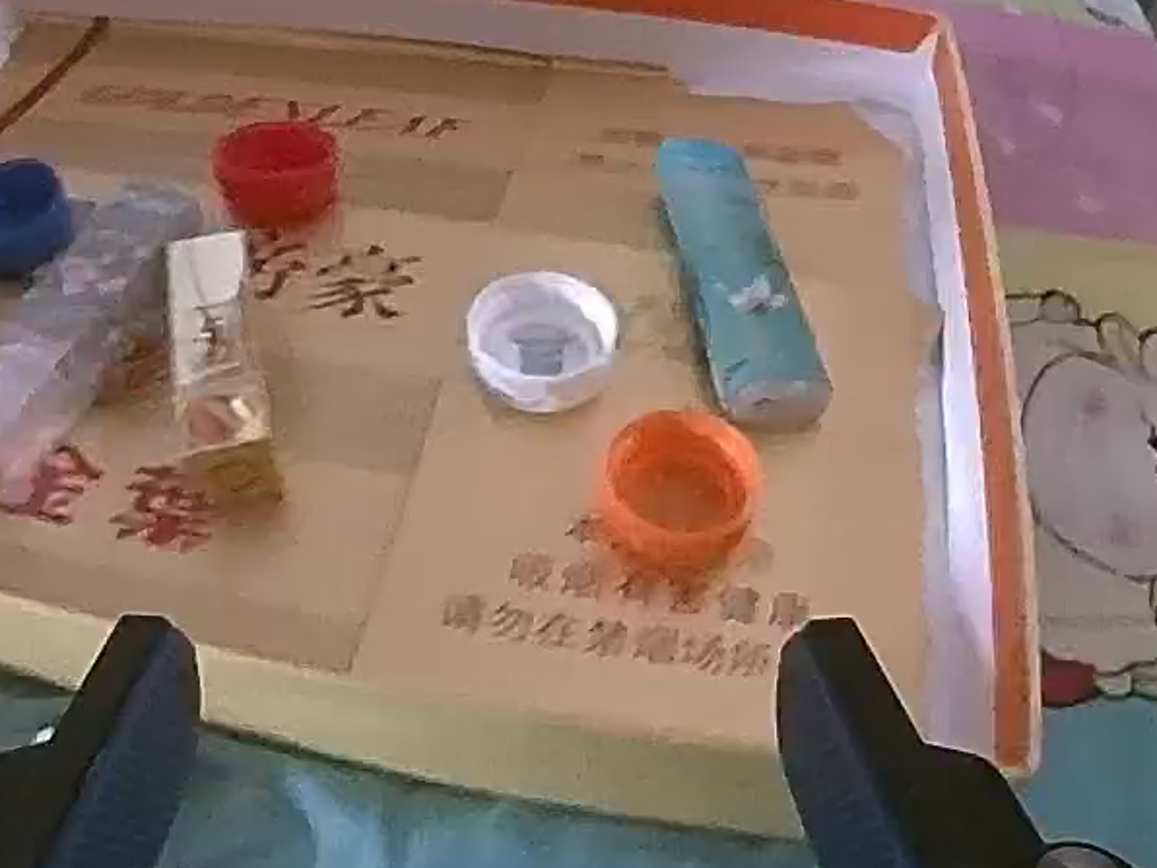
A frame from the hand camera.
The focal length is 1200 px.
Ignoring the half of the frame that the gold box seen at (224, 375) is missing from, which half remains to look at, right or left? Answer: Left
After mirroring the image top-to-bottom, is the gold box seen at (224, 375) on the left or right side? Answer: Left
